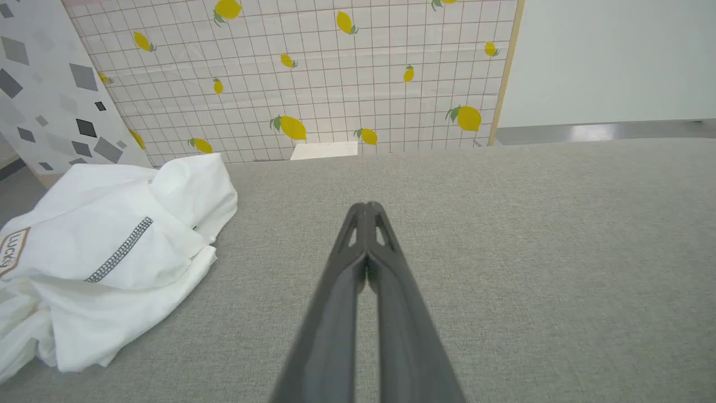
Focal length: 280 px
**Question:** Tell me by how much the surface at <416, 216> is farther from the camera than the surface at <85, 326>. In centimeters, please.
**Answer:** 11.2

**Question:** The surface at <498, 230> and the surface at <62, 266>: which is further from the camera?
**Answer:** surface at <498, 230>

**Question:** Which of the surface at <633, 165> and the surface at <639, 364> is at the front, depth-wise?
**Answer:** surface at <639, 364>

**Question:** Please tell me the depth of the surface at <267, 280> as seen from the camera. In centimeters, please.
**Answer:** 25.3

